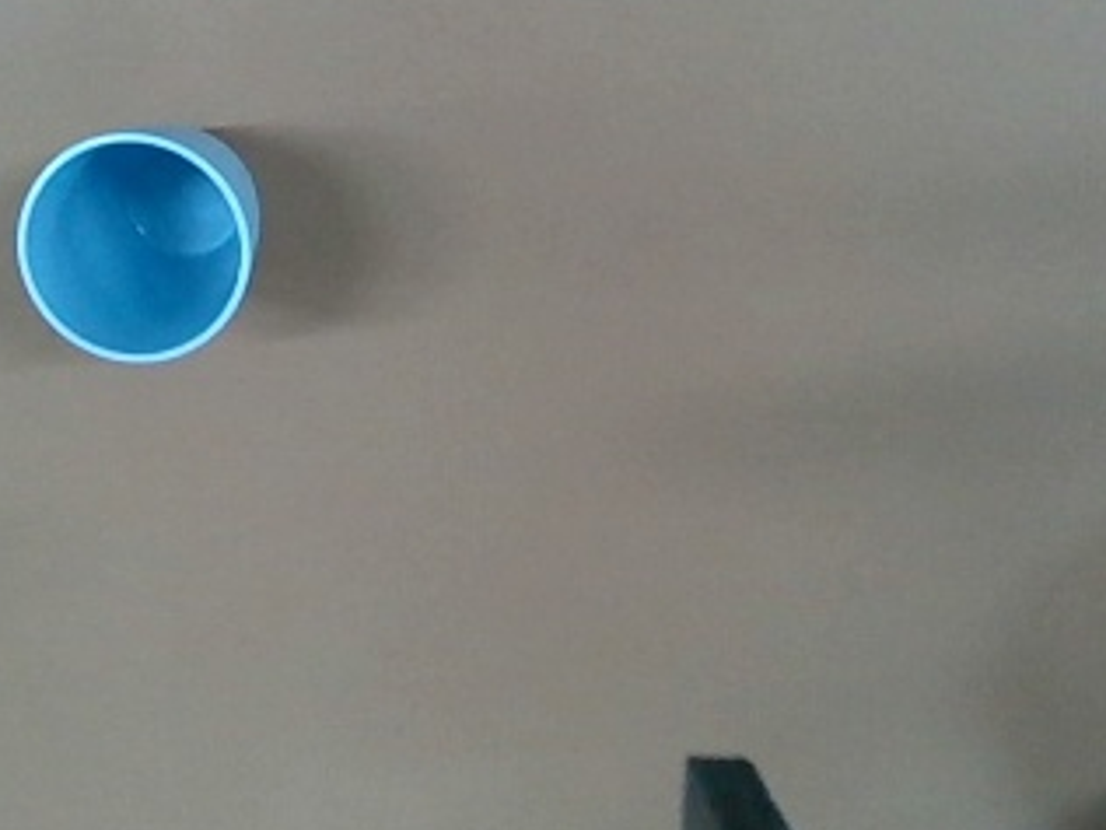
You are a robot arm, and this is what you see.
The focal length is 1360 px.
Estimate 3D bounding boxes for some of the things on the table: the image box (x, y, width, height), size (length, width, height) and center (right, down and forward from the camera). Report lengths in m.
- light blue object: [18, 126, 241, 238]; [0.082, 0.073, 0.097]; [-0.144, -0.069, 0.493] m

